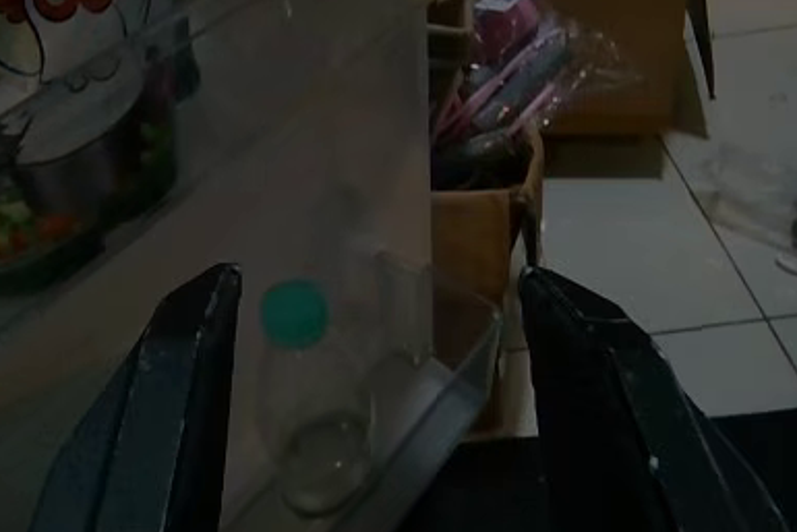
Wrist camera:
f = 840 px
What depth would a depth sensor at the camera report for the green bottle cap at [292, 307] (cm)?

38.7 centimetres

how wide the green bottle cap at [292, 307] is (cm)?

3.1 centimetres

